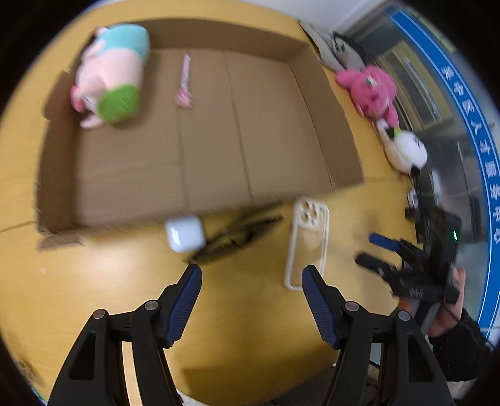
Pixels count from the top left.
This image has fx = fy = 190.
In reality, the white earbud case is 49 millimeters wide.
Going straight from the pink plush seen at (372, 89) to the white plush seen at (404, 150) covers 197 millimeters.
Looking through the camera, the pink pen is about 259 millimeters away.
